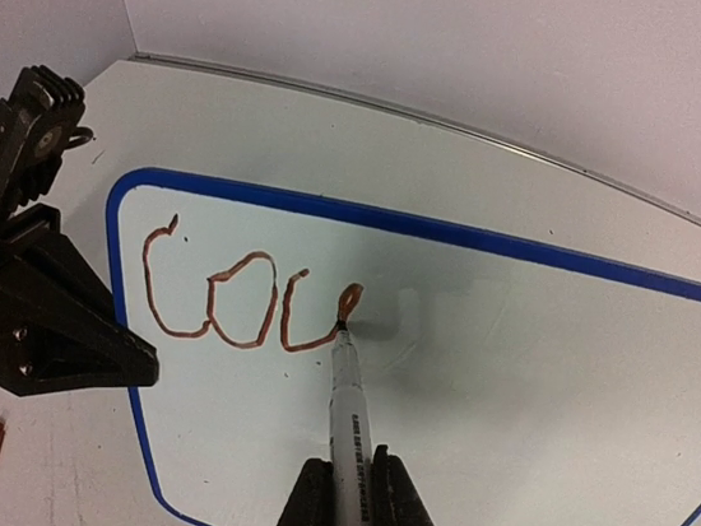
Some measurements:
Question: Which object lies further away from the lens, the surface at [147, 485] or the surface at [302, 47]?
Answer: the surface at [302, 47]

Question: please estimate depth for the surface at [403, 242]
No need to be exact. Say it as you would aloud.
Answer: one hundred thirty-two millimetres

Question: Compute the depth of the surface at [618, 192] in camera coordinates. No need to be exact. Say it as you would aloud.
Answer: four hundred thirty-four millimetres

Question: Which one is closer to the lens, the surface at [388, 50] or the surface at [614, 273], in this image?
Answer: the surface at [614, 273]

Question: How far off is the surface at [42, 406] from whoever took this picture? No need to be exact. Say it as you would aloud.
Answer: two hundred eighty millimetres

